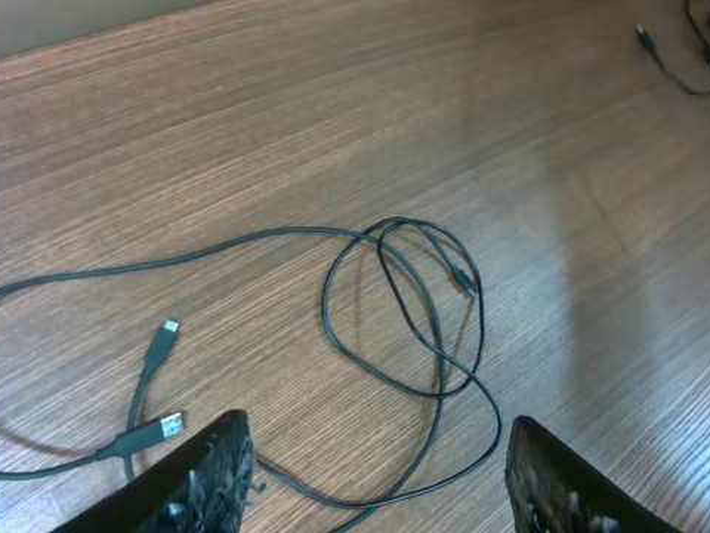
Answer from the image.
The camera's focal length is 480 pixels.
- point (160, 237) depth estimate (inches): 13.6
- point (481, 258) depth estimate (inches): 15.8
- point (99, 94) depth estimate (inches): 14.4
